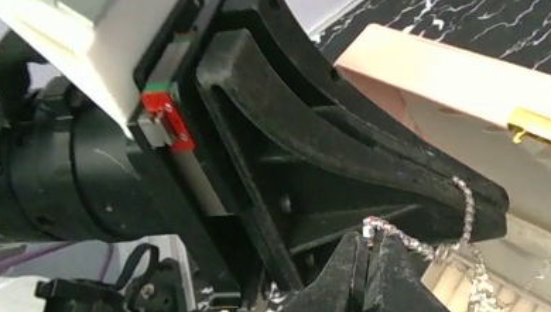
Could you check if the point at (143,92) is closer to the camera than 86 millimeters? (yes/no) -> no
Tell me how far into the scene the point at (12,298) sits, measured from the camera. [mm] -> about 501 millimeters
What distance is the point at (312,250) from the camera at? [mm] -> about 216 millimeters
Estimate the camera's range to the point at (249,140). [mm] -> about 187 millimeters
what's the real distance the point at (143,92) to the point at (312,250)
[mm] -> about 82 millimeters
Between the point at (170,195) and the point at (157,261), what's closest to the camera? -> the point at (170,195)
